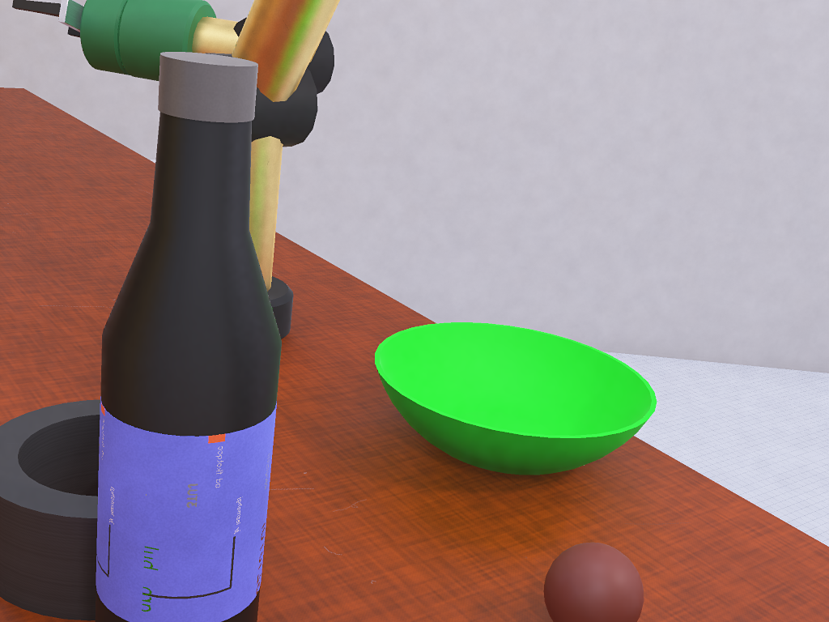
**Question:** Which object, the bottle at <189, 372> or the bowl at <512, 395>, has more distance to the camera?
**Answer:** Seen from the camera, of the bottle at <189, 372> and the bowl at <512, 395> the further one is the bowl.

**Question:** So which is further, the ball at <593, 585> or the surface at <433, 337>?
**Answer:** Of the ball at <593, 585> and the surface at <433, 337>, the more remote from the camera is the surface at <433, 337>.

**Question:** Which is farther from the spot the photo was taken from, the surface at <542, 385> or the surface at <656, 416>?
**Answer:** In terms of distance to the camera, between the surface at <542, 385> and the surface at <656, 416> the larger belongs to the surface at <656, 416>.

